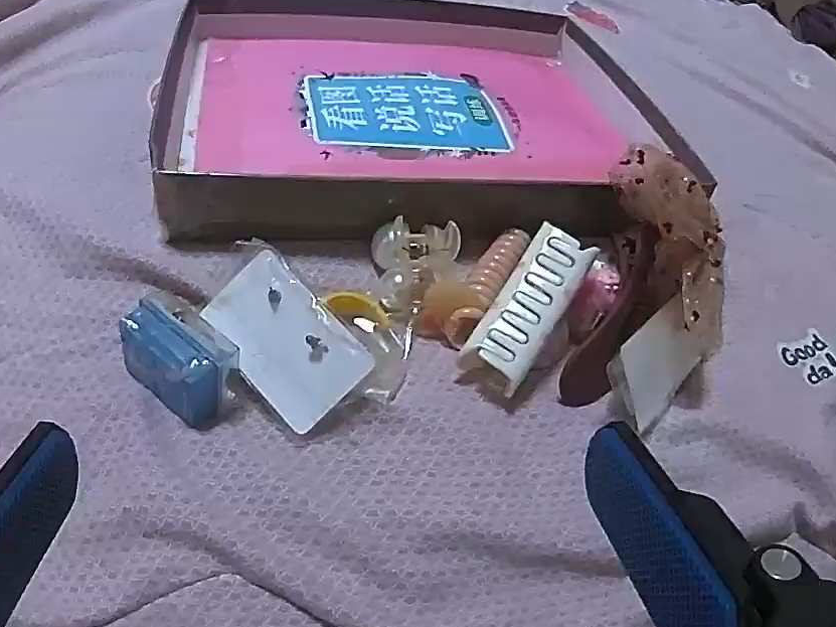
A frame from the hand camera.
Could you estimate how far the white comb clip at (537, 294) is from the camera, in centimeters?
Close to 24.0 cm.
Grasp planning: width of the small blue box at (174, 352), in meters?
That'd be about 0.033 m.
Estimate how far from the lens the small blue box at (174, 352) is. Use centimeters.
About 21.6 cm.
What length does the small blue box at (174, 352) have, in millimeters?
It measures roughly 48 mm.
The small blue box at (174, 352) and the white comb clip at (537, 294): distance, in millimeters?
That's roughly 143 mm.
